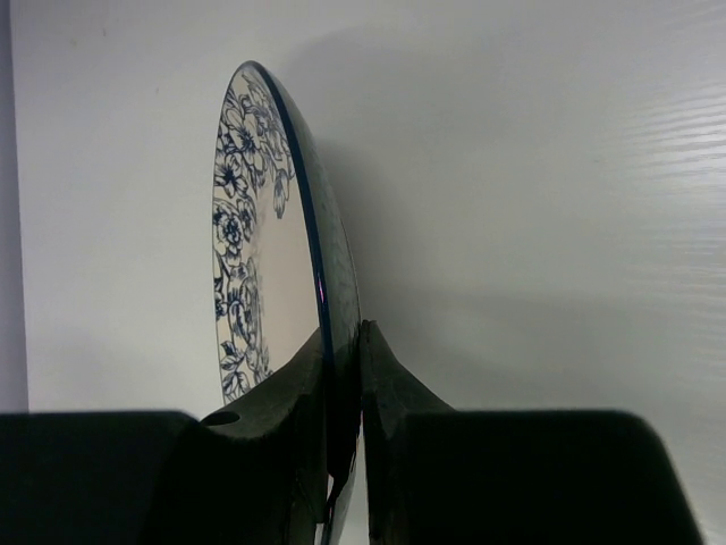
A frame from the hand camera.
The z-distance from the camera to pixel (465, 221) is 20.3 cm.
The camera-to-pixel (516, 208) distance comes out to 19.2 cm.
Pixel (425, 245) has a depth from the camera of 21.3 cm.
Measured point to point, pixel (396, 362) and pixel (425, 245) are 11.4 cm apart.
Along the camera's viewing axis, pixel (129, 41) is 36.0 cm out.
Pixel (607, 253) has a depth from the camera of 17.5 cm.
